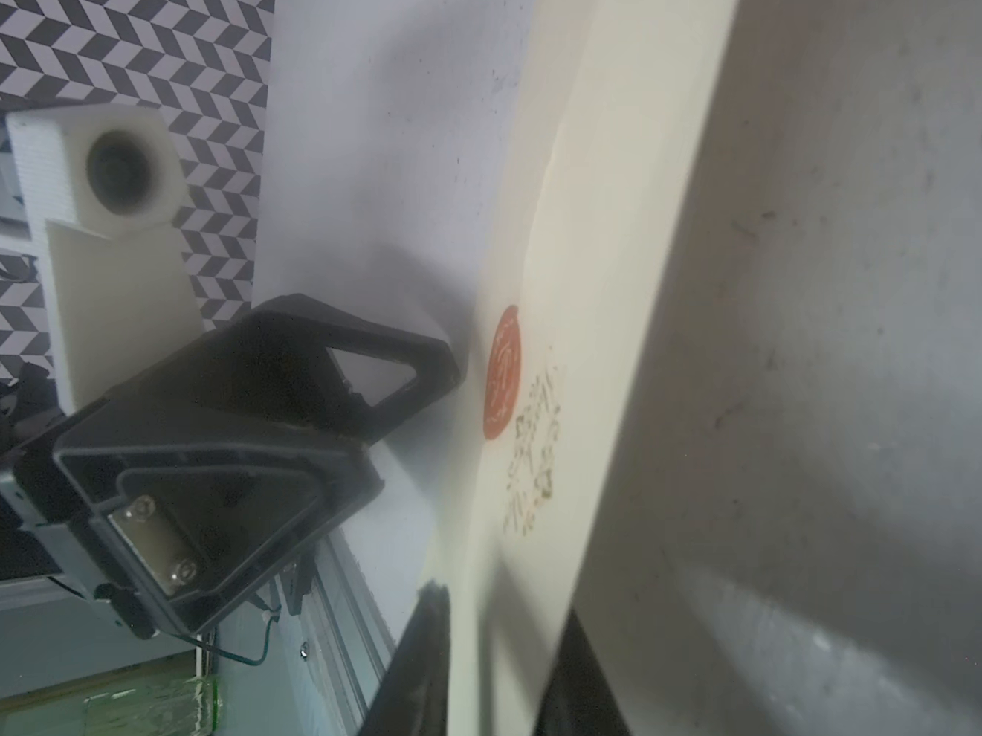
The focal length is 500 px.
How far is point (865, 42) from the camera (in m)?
0.068
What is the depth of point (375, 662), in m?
0.208
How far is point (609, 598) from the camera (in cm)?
10.7
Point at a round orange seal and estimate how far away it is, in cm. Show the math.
Position in the image: (509, 381)
Edge pixels: (498, 435), (508, 306)
Size in the image = sqrt((508 - 498)**2 + (435 - 306)**2) = 129 px
Physical size ~ 2.9 cm
Depth = focal length * physical size / size in the image = 500 * 2.9 / 129 = 11.2 cm
